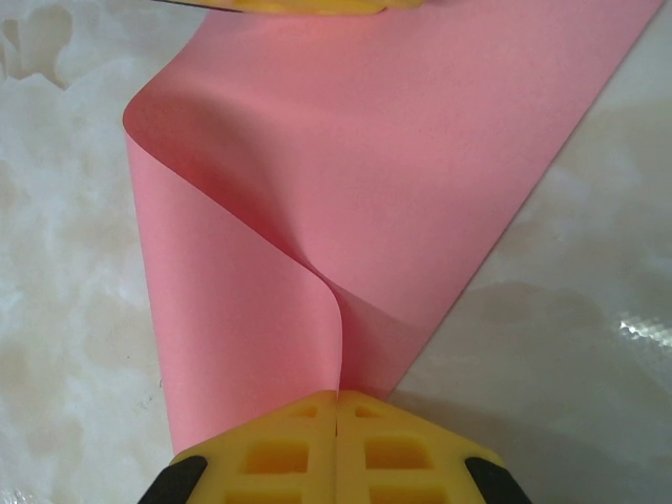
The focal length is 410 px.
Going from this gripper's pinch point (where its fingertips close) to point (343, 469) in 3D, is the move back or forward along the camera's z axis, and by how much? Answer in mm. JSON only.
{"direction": "back", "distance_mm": 34}

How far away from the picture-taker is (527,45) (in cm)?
8.1

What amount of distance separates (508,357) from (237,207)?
0.073 metres

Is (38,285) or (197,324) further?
(38,285)

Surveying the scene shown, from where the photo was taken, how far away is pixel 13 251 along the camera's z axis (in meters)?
0.145

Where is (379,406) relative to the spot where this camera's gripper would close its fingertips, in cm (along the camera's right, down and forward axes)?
(0.8, -0.6, -1.2)

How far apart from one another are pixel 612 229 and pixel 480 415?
0.044m

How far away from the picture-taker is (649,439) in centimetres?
7.3

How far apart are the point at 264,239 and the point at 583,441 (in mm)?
80

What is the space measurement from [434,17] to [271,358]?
0.086 meters

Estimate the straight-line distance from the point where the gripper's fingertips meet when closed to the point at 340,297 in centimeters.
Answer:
2.6

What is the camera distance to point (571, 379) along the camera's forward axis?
3.05 inches

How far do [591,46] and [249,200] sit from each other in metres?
0.080

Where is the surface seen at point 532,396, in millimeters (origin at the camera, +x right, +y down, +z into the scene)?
(38, 27, 80)

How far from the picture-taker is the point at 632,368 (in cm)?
7.4

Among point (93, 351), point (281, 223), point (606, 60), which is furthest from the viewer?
point (93, 351)

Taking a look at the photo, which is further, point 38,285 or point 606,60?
point 38,285

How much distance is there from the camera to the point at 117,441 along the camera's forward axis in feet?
0.406

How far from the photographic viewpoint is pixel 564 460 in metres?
0.078

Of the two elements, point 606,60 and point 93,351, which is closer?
point 606,60

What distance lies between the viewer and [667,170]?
0.072m

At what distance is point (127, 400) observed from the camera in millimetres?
122

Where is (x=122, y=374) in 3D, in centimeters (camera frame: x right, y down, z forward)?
(-6.4, 3.5, 12.3)

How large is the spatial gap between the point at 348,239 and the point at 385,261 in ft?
0.033

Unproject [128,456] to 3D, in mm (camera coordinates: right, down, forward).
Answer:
(-62, 60, 122)

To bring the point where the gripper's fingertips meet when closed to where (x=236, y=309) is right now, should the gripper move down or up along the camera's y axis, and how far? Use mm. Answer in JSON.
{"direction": "up", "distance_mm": 22}

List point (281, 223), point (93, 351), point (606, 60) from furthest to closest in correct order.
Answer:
point (93, 351) → point (281, 223) → point (606, 60)
